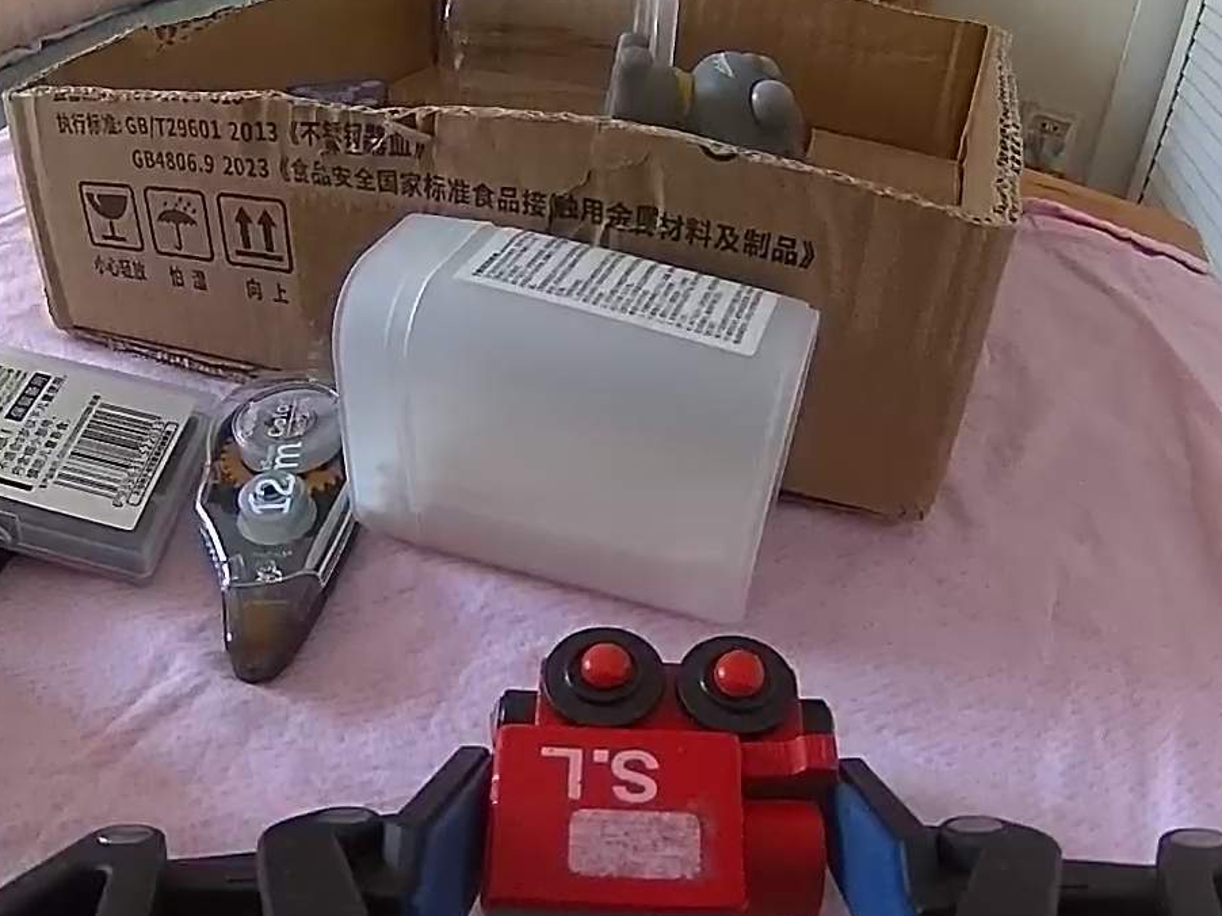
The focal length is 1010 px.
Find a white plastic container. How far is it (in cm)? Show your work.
Position in the image: (558, 411)
Opposite edges: (335, 351), (782, 466)
Span in the image = √((782 − 335)² + (466 − 351)²) = 462 px
Actual span ≈ 8.3 cm
Distance from the camera = focal length × actual span ÷ span in the image = 1010 × 8.3 ÷ 462 = 18.1 cm
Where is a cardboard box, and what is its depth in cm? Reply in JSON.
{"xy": [205, 209], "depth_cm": 21.4}
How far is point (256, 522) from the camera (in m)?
0.197
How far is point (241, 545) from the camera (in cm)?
19.5
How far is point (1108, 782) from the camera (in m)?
0.181
